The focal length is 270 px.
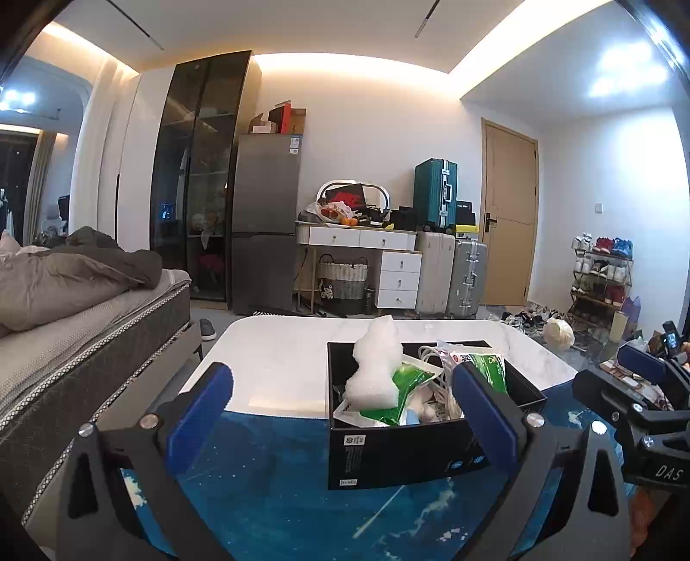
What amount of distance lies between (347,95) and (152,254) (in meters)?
2.221

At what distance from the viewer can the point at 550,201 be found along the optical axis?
233.1 cm

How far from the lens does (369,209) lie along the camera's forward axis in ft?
6.925

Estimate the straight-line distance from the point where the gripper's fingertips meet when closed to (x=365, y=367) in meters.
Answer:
0.073

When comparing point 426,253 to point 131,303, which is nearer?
point 131,303

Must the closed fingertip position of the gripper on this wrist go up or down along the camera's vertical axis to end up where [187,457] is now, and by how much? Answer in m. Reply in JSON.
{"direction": "down", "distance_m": 0.018}

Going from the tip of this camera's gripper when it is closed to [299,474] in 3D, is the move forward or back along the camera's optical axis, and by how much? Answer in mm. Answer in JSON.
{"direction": "forward", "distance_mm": 30}

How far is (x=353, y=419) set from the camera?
0.566 feet

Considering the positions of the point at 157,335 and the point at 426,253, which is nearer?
the point at 157,335

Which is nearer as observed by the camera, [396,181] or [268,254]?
[268,254]

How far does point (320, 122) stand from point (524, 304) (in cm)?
313.7

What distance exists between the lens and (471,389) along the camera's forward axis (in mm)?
88

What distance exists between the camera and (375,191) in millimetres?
2248

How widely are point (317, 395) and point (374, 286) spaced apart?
6.245 feet

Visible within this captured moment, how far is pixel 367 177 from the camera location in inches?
89.31

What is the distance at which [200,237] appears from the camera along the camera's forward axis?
1908 millimetres

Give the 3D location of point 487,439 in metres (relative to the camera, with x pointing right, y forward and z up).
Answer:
(0.049, 0.069, -0.052)

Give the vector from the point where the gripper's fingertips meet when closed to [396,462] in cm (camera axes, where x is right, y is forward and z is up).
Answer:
(3.4, 0.9, -7.7)

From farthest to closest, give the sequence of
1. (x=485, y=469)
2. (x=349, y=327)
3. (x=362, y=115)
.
(x=362, y=115) > (x=349, y=327) > (x=485, y=469)

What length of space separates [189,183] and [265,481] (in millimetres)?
2266

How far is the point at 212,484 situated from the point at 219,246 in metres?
2.067

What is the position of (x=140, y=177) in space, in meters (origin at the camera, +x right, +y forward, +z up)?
(-1.824, 1.714, 0.985)

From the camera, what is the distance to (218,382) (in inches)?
3.49

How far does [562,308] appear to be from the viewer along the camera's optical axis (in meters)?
2.185

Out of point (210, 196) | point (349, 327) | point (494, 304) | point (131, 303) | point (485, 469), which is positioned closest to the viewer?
point (485, 469)

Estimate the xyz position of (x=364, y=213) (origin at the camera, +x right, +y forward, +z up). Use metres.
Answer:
(0.172, 2.111, 0.599)

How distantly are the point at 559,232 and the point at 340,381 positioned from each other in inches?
128.33
